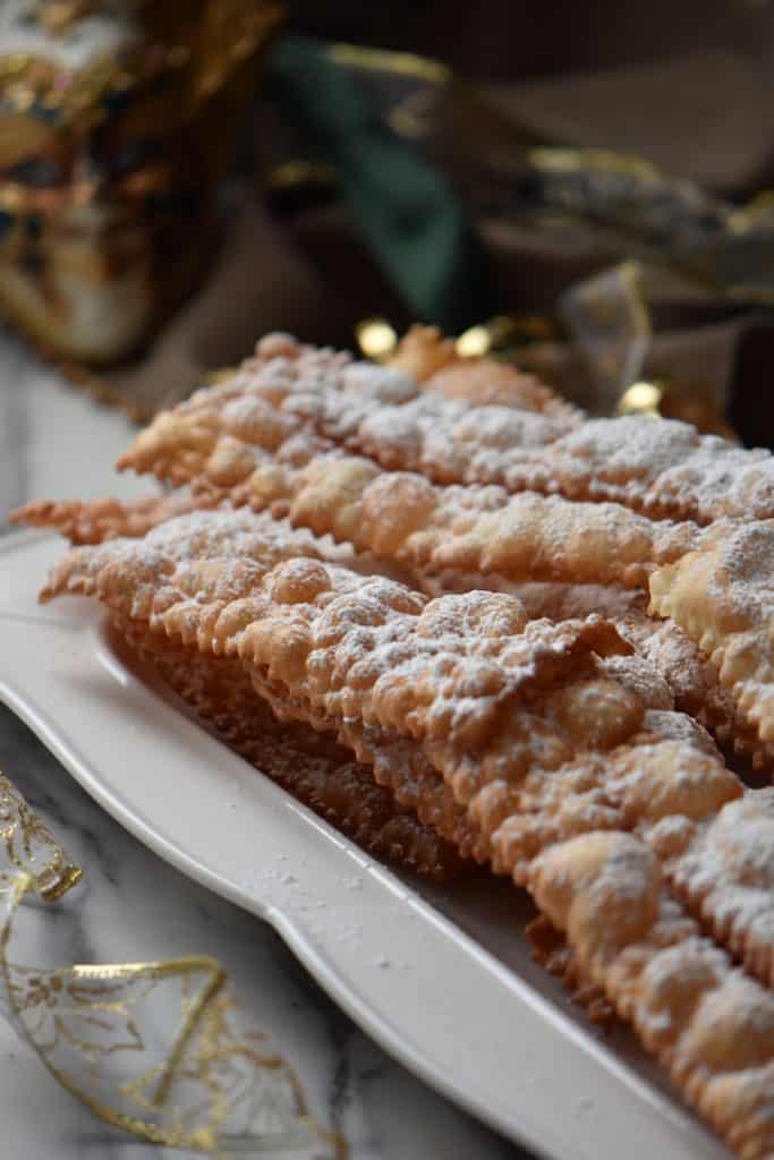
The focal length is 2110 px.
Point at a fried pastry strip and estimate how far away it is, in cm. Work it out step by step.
Location: (428, 681)
Endpoints: (75, 553), (730, 798)
Span in the image = sqrt((730 - 75)**2 + (798 - 553)**2) = 699 px
Actual span ~ 11.5 cm
Distance from the camera = focal length * actual span / span in the image = 2110 * 11.5 / 699 = 34.7 cm
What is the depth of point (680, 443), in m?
0.389
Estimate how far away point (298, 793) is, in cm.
37.6
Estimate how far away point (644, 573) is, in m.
0.364
